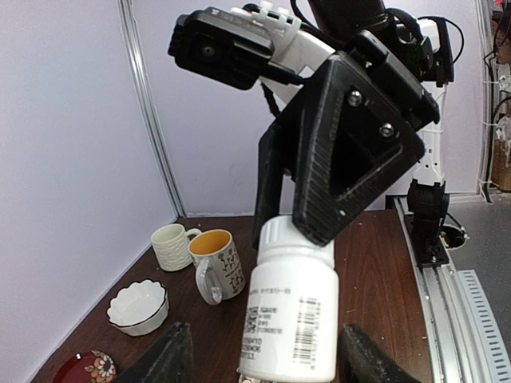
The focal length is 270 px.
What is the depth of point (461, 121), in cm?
57.6
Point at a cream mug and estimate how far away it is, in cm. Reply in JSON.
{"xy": [219, 273], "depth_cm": 47.5}
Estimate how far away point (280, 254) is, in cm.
8.9
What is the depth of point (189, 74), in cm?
73.7
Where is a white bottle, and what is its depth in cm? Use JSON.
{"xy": [290, 333], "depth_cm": 7.3}
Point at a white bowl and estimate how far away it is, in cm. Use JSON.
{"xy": [137, 311], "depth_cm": 49.6}
